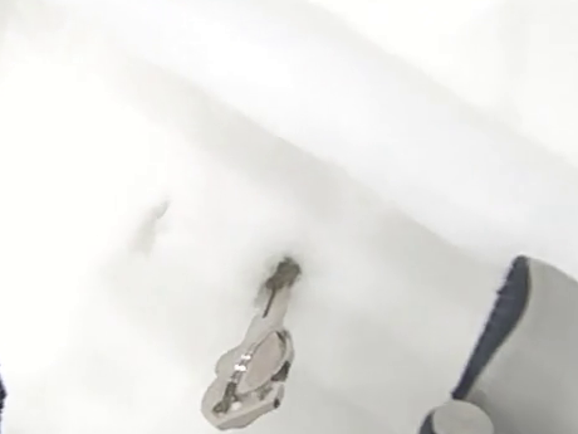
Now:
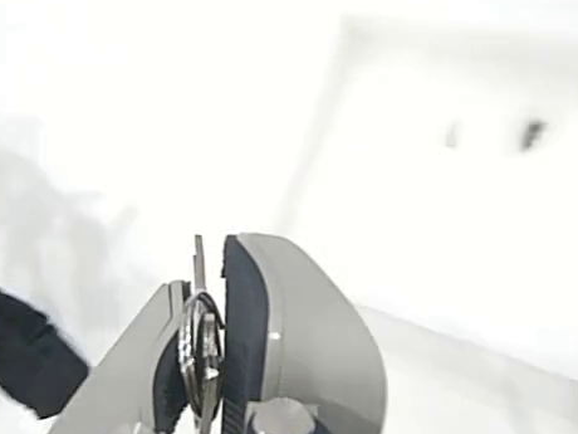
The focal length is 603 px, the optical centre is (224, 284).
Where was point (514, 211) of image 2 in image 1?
[190, 367]
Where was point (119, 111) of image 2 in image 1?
out of view
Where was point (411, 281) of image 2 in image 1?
out of view
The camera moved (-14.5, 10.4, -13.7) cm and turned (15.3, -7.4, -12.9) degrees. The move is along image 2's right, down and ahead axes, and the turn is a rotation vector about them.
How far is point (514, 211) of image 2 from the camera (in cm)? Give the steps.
Match in image 1: (190, 367)
Lens distortion: too large to triangulate
Estimated depth ≈ 29.6 cm
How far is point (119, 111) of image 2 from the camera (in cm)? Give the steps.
Match in image 1: out of view, so can't triangulate
Estimated depth ≈ 41.9 cm
